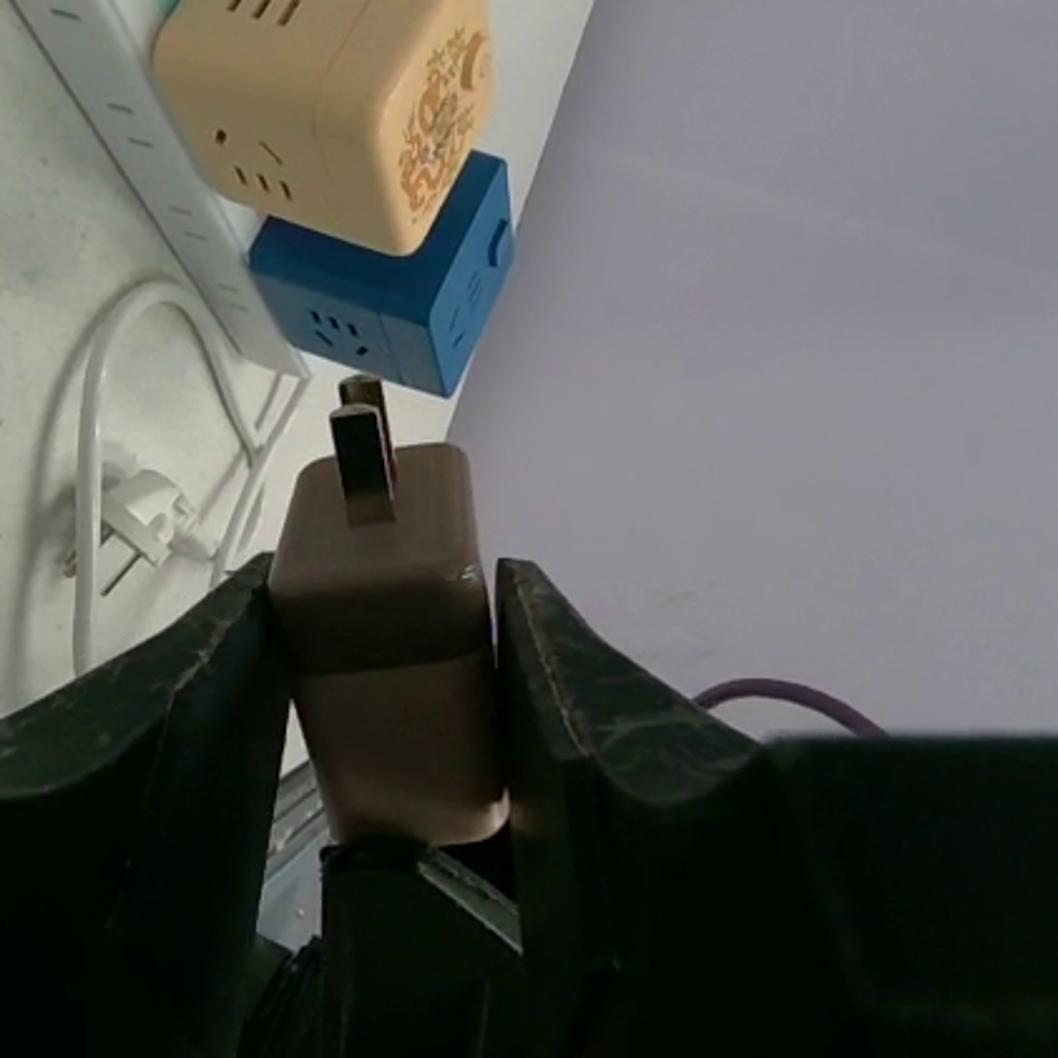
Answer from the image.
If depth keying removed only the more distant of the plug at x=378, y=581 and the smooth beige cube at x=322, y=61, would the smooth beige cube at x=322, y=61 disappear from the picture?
yes
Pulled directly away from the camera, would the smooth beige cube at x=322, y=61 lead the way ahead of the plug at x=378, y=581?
yes
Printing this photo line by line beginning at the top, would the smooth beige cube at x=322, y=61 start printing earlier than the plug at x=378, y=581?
yes
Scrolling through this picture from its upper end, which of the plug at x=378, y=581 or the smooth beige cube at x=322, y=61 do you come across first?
the smooth beige cube
